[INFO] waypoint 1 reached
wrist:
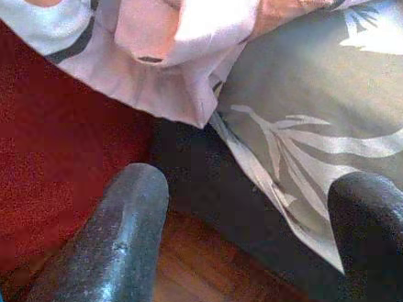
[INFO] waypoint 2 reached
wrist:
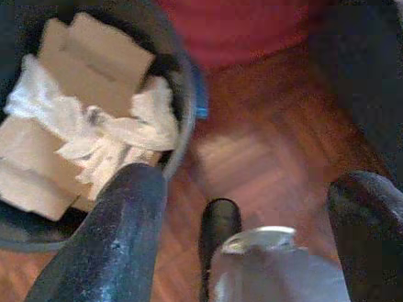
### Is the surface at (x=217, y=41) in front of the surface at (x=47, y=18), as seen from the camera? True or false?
false

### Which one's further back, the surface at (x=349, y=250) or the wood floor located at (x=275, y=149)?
the wood floor located at (x=275, y=149)

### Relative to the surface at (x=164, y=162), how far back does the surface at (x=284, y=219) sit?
about 174mm

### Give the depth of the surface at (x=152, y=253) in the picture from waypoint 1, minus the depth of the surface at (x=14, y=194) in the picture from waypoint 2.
-350mm

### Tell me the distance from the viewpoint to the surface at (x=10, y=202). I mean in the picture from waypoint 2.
about 420mm

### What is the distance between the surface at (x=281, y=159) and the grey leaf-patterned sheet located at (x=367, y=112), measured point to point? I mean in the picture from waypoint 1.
about 97mm

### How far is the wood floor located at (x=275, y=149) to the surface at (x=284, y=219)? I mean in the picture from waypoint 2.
about 121mm

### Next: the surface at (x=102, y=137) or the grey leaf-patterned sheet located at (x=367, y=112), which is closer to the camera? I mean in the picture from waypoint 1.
the grey leaf-patterned sheet located at (x=367, y=112)

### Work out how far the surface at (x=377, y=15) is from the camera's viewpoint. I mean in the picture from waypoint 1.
about 257mm

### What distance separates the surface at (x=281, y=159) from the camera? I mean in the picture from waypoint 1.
about 345mm

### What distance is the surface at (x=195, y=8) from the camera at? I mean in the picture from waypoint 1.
about 215mm

